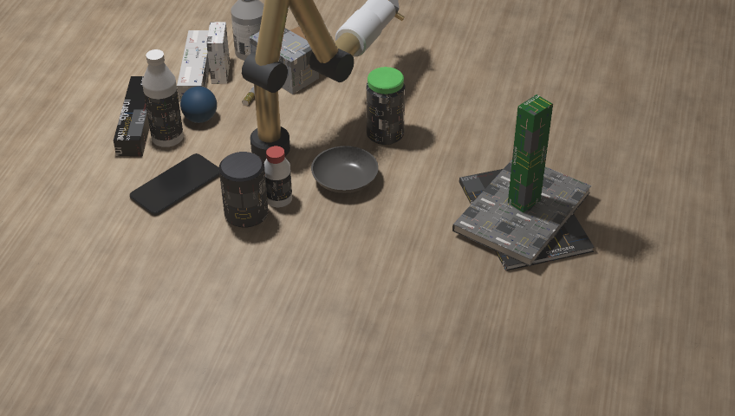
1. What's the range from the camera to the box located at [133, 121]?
2.11 metres
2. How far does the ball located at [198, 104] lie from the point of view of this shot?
2.12 metres
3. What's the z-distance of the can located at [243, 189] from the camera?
1.90 metres
